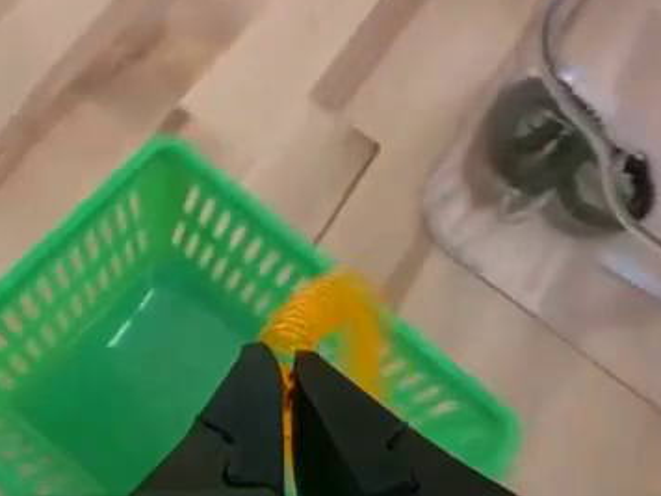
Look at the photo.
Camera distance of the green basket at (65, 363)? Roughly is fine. 21 centimeters
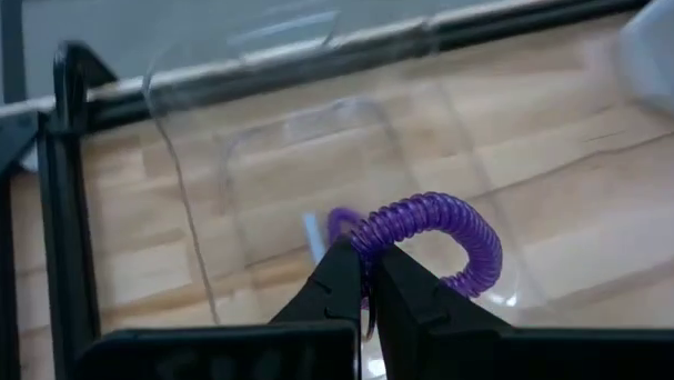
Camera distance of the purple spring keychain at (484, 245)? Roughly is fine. 11 centimeters
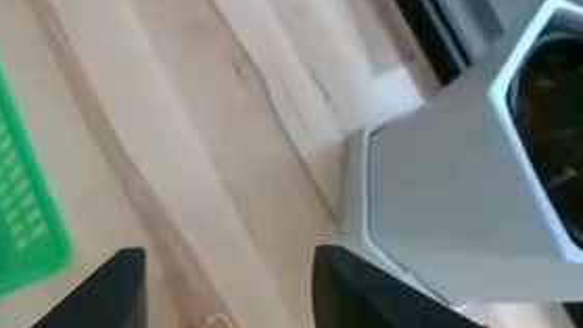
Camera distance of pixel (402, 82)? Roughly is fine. 47 centimeters
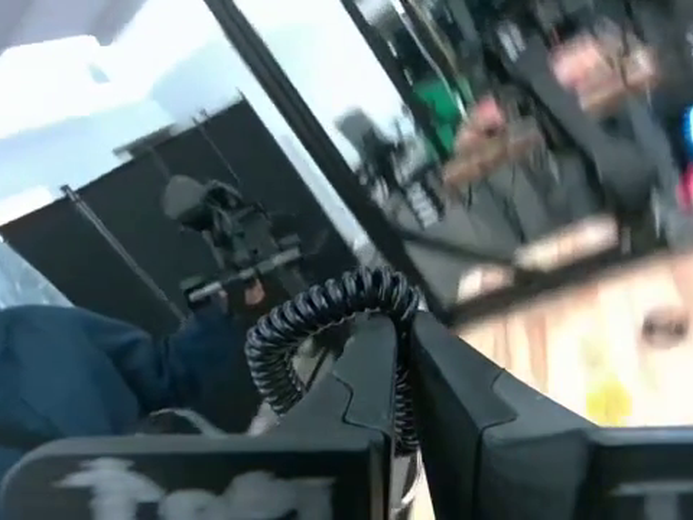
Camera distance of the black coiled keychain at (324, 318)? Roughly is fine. 11 centimeters
